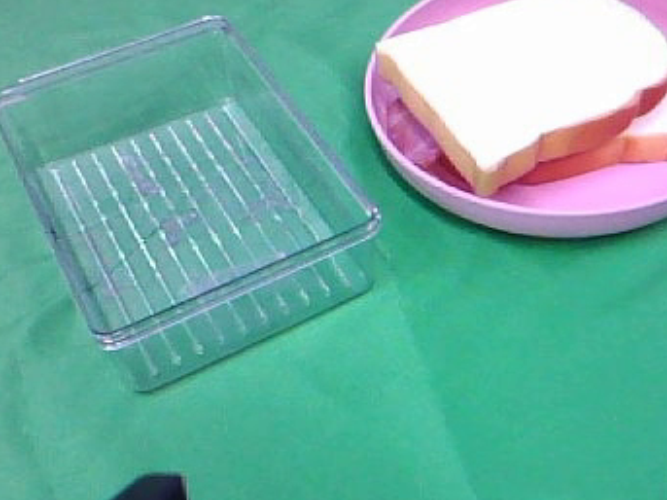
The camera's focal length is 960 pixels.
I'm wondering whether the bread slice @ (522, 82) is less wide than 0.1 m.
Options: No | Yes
No

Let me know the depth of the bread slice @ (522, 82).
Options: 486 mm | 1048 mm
486 mm

